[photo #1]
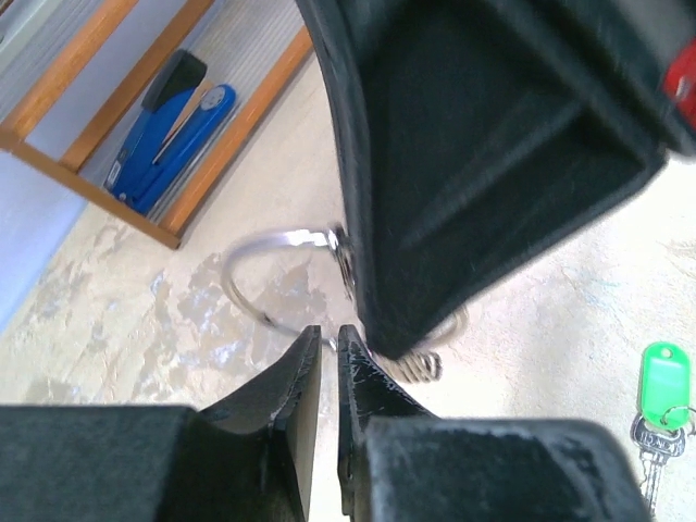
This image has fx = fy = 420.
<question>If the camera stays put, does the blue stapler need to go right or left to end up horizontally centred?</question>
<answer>Right</answer>
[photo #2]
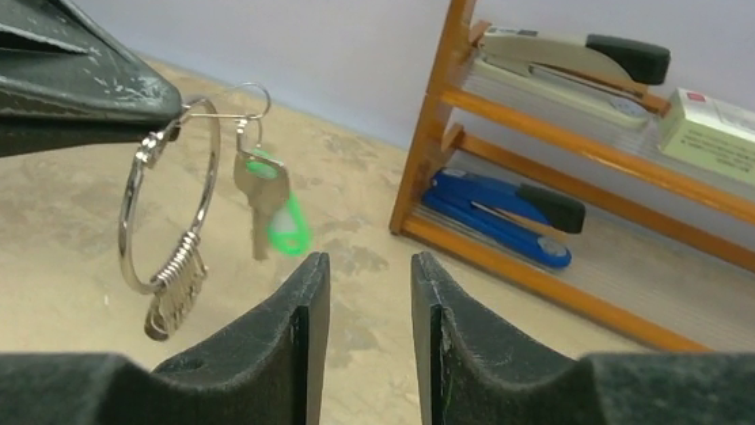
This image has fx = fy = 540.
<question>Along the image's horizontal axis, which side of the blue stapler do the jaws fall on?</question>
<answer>Left</answer>
